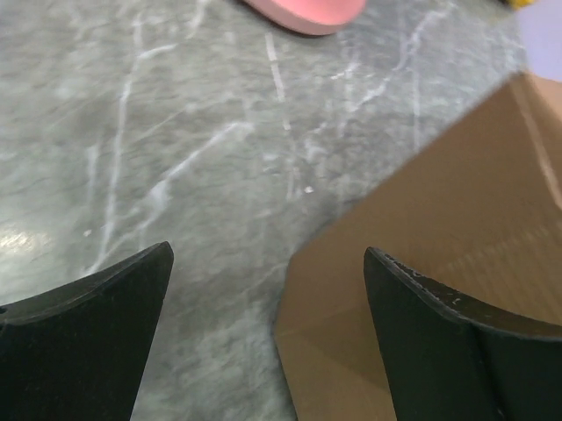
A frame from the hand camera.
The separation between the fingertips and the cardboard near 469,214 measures 0.081 m.
